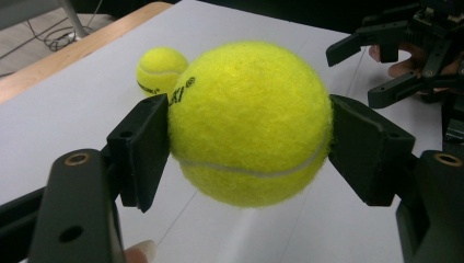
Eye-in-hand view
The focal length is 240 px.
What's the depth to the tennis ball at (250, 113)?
Somewhere near 8.1 centimetres.
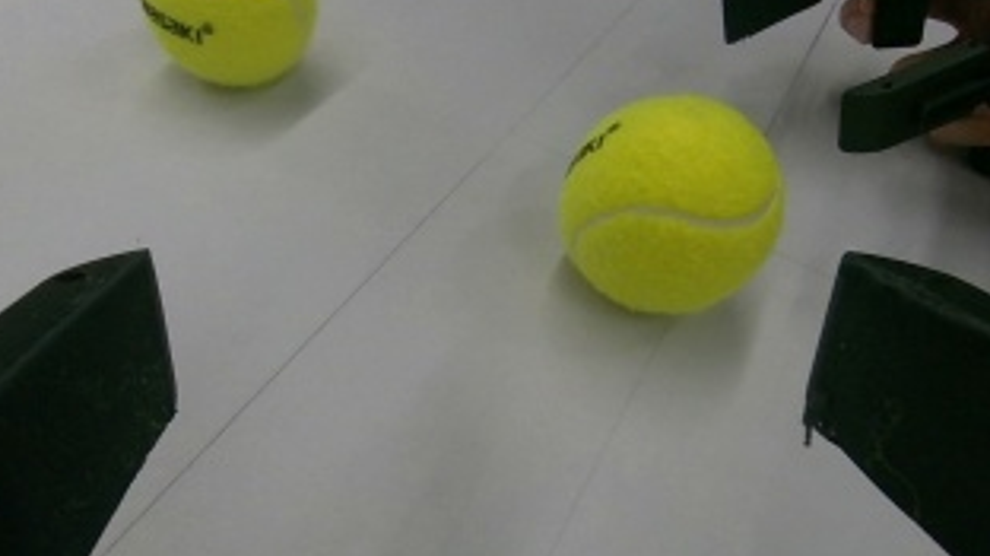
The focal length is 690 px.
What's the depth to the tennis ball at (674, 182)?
Somewhere near 18.6 centimetres.
